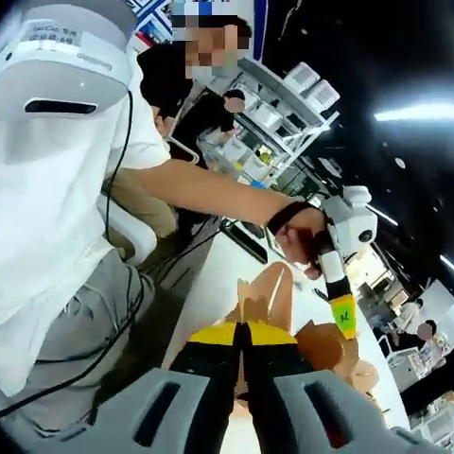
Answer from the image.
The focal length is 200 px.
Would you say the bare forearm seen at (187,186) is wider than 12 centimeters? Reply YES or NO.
NO
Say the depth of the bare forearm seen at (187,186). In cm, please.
32.0 centimeters
